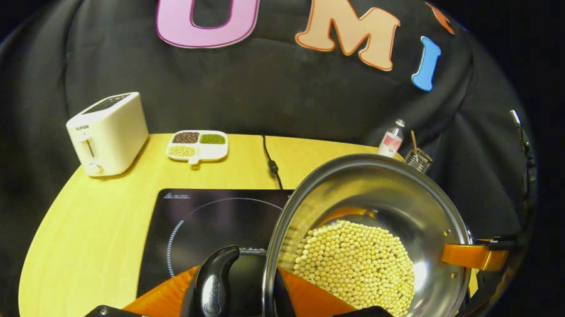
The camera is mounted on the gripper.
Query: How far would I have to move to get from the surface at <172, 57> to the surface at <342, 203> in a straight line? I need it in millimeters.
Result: They're about 529mm apart.
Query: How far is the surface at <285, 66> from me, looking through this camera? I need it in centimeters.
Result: 50.6cm.
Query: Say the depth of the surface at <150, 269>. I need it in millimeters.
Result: Its depth is about 159mm.
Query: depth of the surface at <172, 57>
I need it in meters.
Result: Roughly 0.406m.
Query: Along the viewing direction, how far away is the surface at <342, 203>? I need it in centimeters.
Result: The depth is 21.9cm.
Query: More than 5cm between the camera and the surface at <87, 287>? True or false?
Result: true
